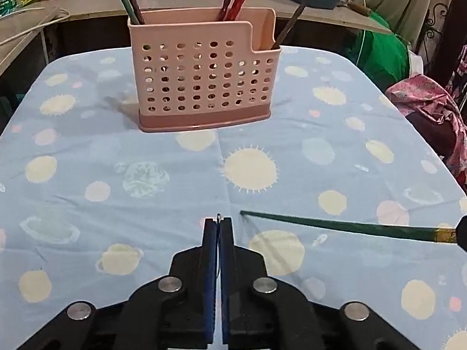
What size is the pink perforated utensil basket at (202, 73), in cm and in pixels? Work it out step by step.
Physical size ≈ 17.8 cm
Opposite edges: (134, 73), (278, 60)
Size in the image = √((278 - 134)² + (73 - 60)²) = 145 px
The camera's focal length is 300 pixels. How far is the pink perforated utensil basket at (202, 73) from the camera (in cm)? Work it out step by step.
Distance from the camera = focal length × physical size / size in the image = 300 × 17.8 / 145 = 36.8 cm
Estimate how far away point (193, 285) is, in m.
0.081
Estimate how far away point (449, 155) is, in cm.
97.5
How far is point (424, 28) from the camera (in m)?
1.159
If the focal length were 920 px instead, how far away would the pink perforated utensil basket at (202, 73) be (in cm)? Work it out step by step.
Distance from the camera = focal length × physical size / size in the image = 920 × 17.8 / 145 = 112.9 cm
